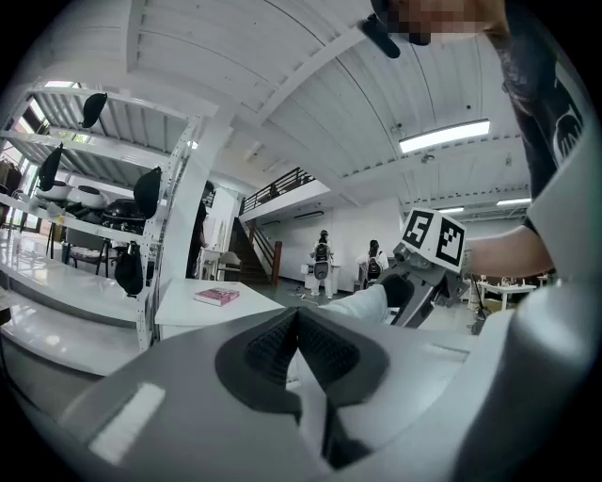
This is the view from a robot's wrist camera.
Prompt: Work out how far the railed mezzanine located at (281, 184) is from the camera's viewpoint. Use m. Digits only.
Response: 5.15

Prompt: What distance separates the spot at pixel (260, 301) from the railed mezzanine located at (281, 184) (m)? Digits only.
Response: 5.00

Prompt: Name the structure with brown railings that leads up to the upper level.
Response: A staircase

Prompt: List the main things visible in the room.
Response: Shelves, black caps, white table, pink box, staircase, people, ceiling lights

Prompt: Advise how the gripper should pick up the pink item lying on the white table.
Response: Grip it gently by opposite edges and lift it straight up without squeezing hard.

